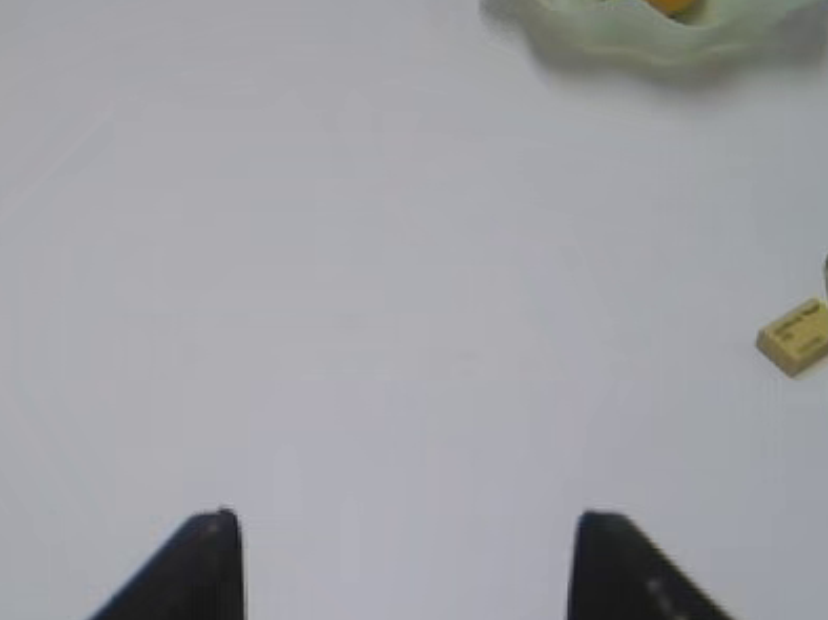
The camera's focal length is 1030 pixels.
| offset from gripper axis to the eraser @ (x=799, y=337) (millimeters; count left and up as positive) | (-169, -91) |
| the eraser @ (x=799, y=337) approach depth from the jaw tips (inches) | 11.7 |
